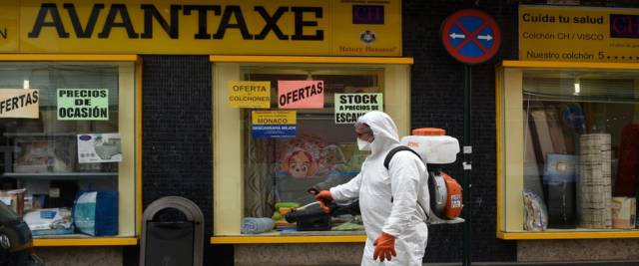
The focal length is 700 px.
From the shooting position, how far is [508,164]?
788cm

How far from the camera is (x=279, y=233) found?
7.66 m

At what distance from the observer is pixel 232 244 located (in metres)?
7.59

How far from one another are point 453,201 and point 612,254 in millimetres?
3727

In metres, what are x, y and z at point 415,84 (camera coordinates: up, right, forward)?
(0.54, 1.07, 7.79)

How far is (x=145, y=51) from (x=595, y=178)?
528 cm

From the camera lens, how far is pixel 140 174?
7.50 m

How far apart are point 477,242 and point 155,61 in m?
4.05

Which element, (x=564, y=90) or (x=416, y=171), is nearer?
(x=416, y=171)

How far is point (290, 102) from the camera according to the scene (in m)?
7.72

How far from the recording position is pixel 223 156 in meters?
7.61

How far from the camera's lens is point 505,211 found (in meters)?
7.84

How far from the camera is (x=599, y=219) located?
316 inches

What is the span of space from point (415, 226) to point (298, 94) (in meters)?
3.18

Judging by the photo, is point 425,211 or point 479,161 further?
point 479,161

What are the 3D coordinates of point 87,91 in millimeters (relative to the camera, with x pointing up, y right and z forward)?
(449, -2484, 7520)

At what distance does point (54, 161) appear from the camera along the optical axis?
25.2 ft

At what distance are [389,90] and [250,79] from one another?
1549 millimetres

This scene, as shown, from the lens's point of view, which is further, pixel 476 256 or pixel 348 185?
pixel 476 256

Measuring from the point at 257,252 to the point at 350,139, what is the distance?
162 centimetres

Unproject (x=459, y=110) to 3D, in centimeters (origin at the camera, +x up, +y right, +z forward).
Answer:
(26, 156, 782)
